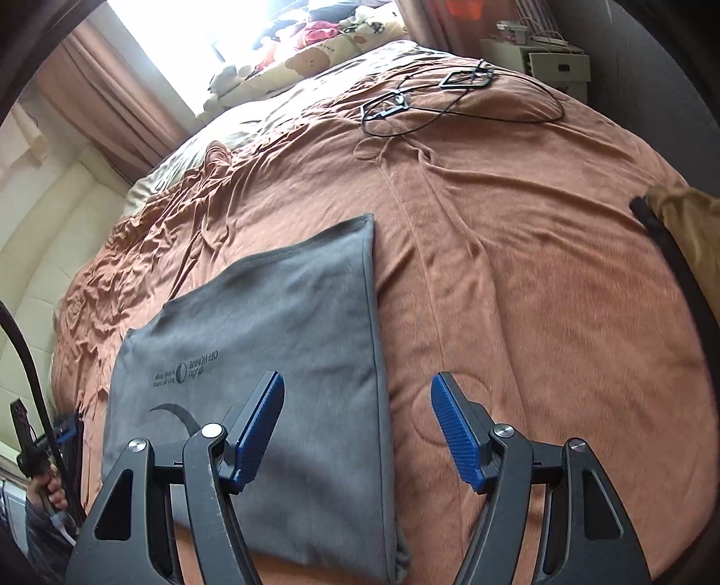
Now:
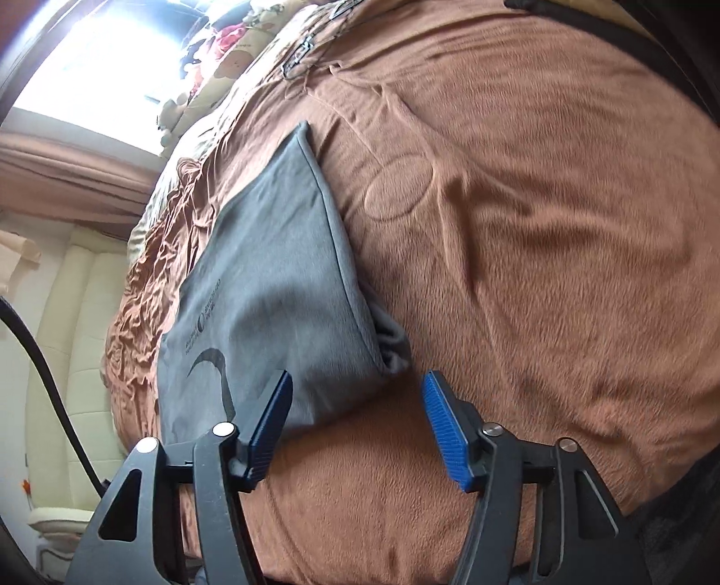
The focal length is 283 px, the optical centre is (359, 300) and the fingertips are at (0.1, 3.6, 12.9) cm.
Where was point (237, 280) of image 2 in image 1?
[242, 380]
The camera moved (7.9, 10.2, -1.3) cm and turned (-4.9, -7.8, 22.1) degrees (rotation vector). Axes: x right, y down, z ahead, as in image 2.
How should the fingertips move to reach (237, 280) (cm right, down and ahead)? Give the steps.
Same point in image 1: (242, 380)
Lens distortion: too large to triangulate
Depth by eye ~ 27.6 cm
Right of the camera ~ -12.7 cm
Down from the camera ~ -2.1 cm
Offset = (right, down, depth) - fingertips = (-12.7, -2.1, 27.6) - (0.1, 3.6, 12.9) = (-12.8, -5.7, 14.7) cm
If I closed now, would that point be between the fingertips? no
